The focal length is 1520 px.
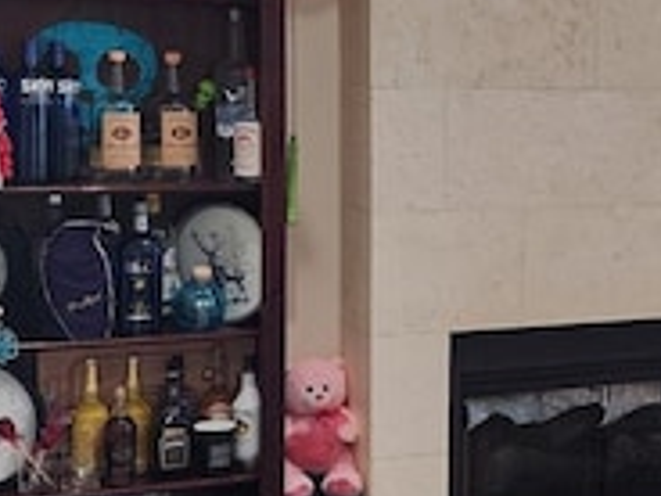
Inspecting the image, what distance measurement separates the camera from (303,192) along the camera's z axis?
3.88 m

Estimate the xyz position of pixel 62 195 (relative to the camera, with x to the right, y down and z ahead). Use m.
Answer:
(-0.59, -0.12, 3.61)

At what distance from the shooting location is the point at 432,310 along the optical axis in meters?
3.70

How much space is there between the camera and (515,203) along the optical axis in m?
3.71

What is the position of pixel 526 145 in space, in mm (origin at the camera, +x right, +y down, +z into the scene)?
(477, -250, 3702)

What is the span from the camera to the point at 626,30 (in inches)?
147

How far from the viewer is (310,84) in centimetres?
385

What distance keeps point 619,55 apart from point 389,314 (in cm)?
86

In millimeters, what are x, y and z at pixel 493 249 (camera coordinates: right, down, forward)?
(398, 5, 3714)

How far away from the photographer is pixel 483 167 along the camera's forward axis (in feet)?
12.1

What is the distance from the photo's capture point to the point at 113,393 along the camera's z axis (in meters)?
3.77

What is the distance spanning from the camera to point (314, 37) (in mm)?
3843

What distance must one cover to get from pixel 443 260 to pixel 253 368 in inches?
20.4

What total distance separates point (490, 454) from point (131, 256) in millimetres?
1073

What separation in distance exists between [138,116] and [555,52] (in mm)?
995

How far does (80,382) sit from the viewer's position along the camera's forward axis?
12.3ft
